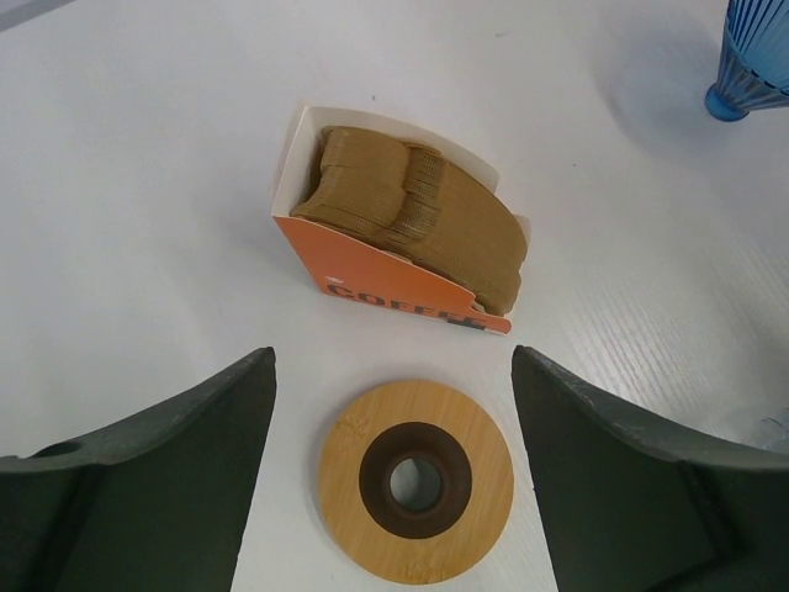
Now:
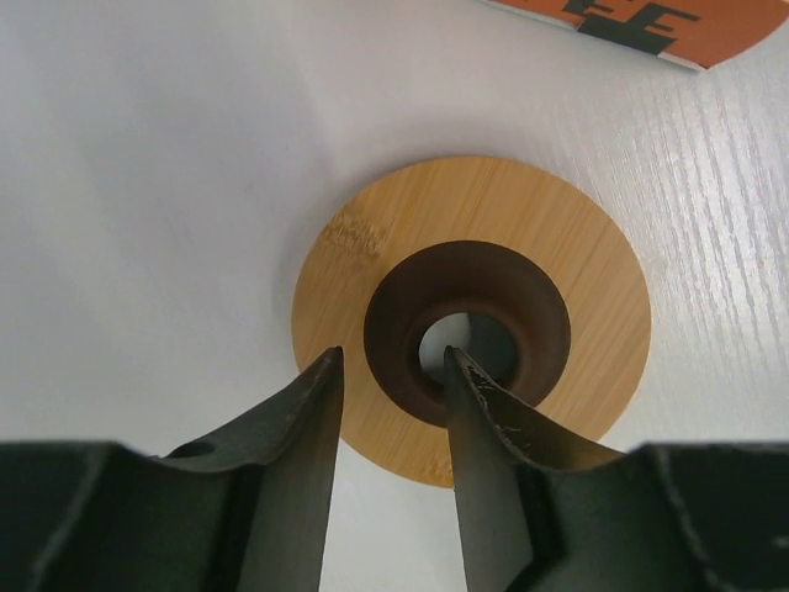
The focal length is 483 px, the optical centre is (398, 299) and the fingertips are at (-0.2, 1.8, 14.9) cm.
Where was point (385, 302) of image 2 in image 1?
[370, 459]
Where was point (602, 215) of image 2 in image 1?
[473, 403]
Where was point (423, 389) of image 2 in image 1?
[394, 511]
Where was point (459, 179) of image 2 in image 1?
[402, 391]
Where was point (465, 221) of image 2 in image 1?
[407, 412]
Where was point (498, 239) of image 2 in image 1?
[425, 420]
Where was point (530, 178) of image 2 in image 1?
[436, 388]
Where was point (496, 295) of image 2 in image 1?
[427, 448]
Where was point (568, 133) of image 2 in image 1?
[451, 366]
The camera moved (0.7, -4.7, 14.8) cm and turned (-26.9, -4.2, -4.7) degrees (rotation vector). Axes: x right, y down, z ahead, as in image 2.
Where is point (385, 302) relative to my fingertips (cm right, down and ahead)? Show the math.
In image 1: (370, 459)
Lens distortion: small
Corrected for the turn = (370, 459) rotated by (26.9, 4.2, 4.7) degrees = (403, 225)
Parallax in y = 225 − 302 = -77 px
Pixels from centre = 225 − 299 = -74 px
Depth = (focal length × move down − pixels from centre × move ahead) / parallax = (483 × (-4.7) − (-74) × 14.8) / (-77) = (-2270.1 − (-1095.2)) / (-77) = -1174.9 / (-77) = 15.3 cm
Right of the camera = (x − centre x) × depth / focal length = (385 − 398) × 15.3 / 483 = -0.4 cm
Down from the camera = (y − centre y) × depth / focal length = (302 − 299) × 15.3 / 483 = 0.1 cm
From the fingertips = (right, down, depth) − fingertips = (-0.4, 0.1, 15.3) − (-0.2, 1.8, 14.9) = (-0.2, -1.7, 0.4) cm
Between the fingers? maybe
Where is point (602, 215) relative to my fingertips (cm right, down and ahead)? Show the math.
In image 1: (473, 403)
Lens distortion: small
Corrected for the turn = (473, 403) rotated by (26.9, 4.2, 4.7) degrees = (512, 179)
Parallax in x = 512 − 602 = -90 px
Pixels from centre = 512 − 398 = 114 px
Depth = (focal length × move right − pixels from centre × move ahead) / parallax = (483 × 0.7 − 114 × 14.8) / (-90) = (338.1 − 1687.2) / (-90) = -1349.1 / (-90) = 15.0 cm
Right of the camera = (x − centre x) × depth / focal length = (602 − 398) × 15.0 / 483 = 6.3 cm
Down from the camera = (y − centre y) × depth / focal length = (215 − 299) × 15.0 / 483 = -2.6 cm
From the fingertips = (right, down, depth) − fingertips = (6.3, -2.6, 15.0) − (-0.2, 1.8, 14.9) = (6.5, -4.4, 0.1) cm
Between the fingers? no
